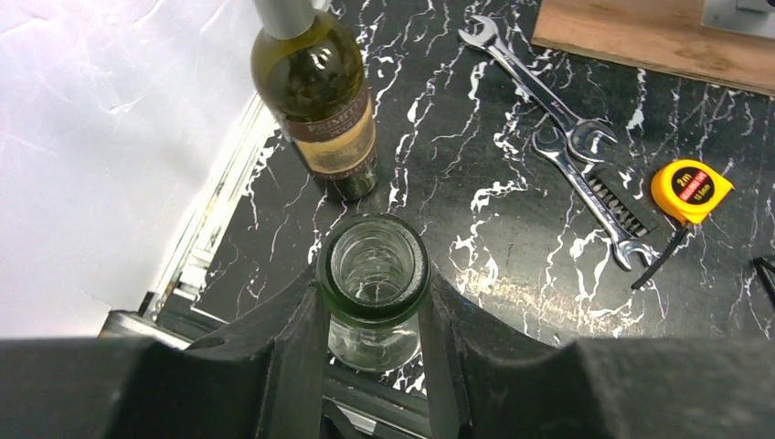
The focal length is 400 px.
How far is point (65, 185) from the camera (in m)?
0.31
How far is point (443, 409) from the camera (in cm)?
8.8
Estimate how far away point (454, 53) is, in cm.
46.3
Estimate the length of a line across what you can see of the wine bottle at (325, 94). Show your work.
Actual size ~ 6.7 cm
Edge pixels: (270, 108), (367, 84)
Size in the image = sqrt((367 - 270)**2 + (108 - 84)**2) = 100 px
